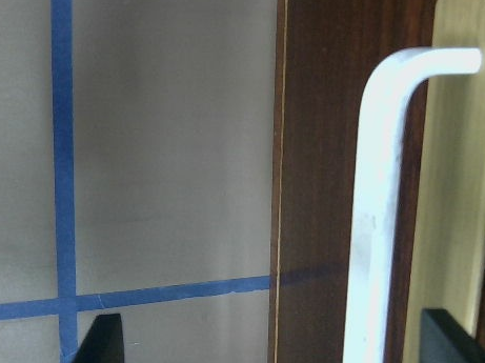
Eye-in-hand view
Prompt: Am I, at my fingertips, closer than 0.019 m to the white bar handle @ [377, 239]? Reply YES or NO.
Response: NO

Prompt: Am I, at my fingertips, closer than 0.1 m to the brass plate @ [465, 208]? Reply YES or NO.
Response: YES

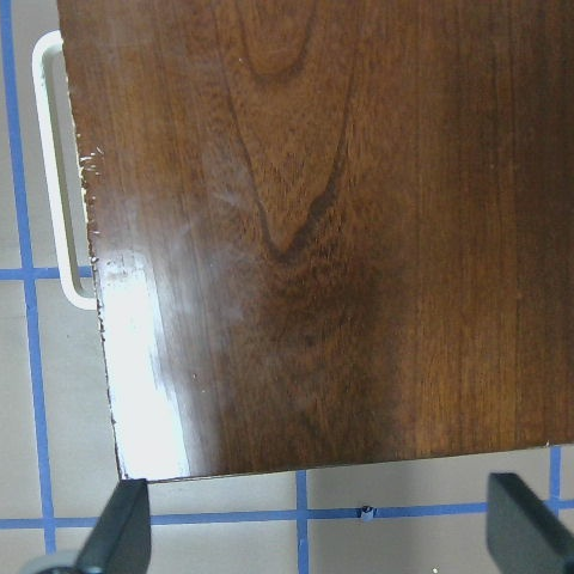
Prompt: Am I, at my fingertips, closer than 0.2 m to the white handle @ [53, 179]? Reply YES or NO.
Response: NO

